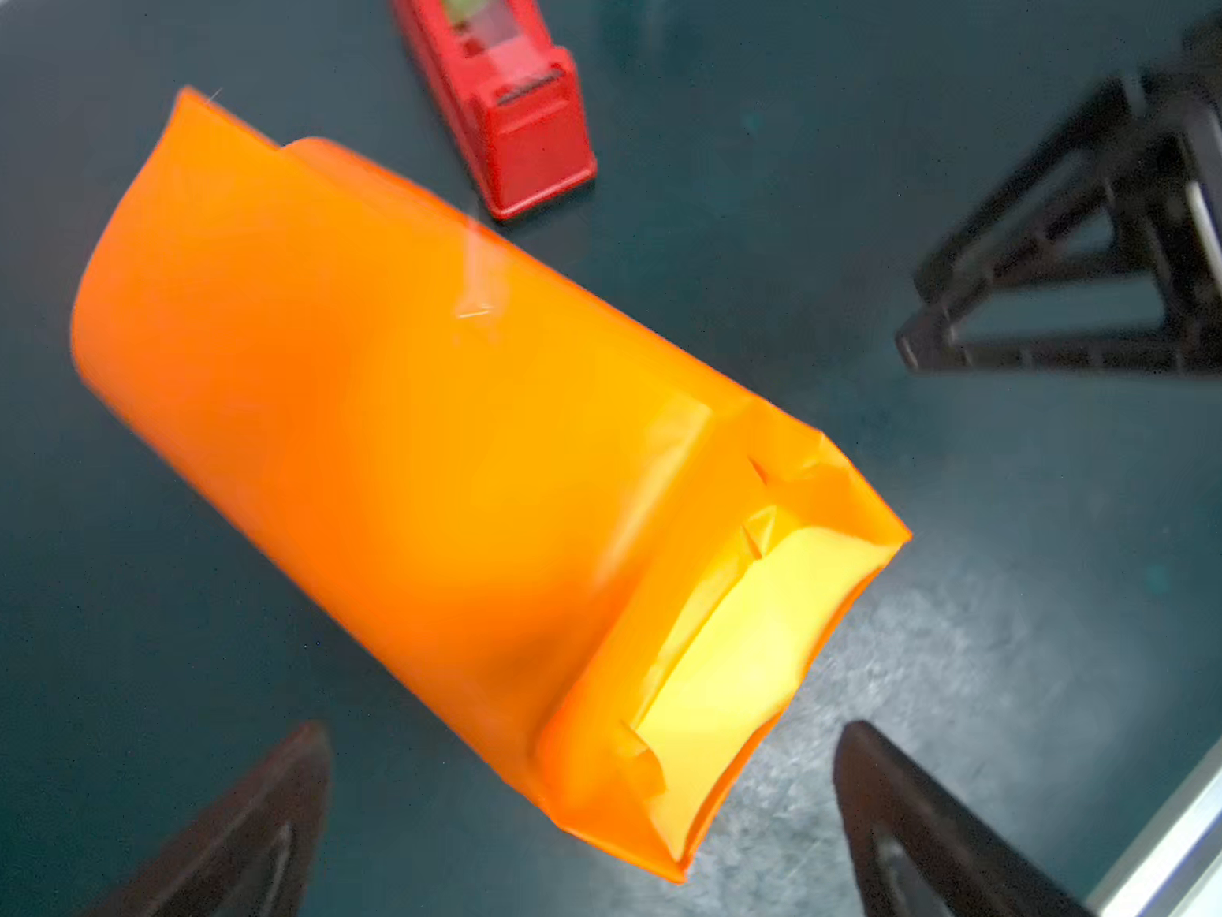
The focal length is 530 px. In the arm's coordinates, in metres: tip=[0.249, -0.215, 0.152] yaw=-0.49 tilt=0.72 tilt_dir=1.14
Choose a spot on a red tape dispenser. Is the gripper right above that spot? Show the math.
Red tape dispenser: pixel (502, 80)
Where the gripper would land: (595, 671)
Offset right in the picture ≈ -0.036 m
Offset up in the picture ≈ 0.229 m
Picture right, in the arm's axes = (cos(yaw), sin(yaw)) = (cos(-0.49), sin(-0.49)) = (0.882, -0.471)
Picture up, in the arm's axes = (-sin(yaw), cos(yaw)) = (0.471, 0.882)
Move = offset right × picture right + offset up × picture up = -0.036 × (0.882, -0.471) + 0.229 × (0.471, 0.882) = (0.076, 0.219) m
New position = tip + move = (0.249, -0.215) + (0.076, 0.219) = (0.325, 0.004) m
Length of the move = √(0.076² + 0.219²) = 0.232 m
Lined up (within 0.02 m)? 0.232 ≥ 0.02, so no
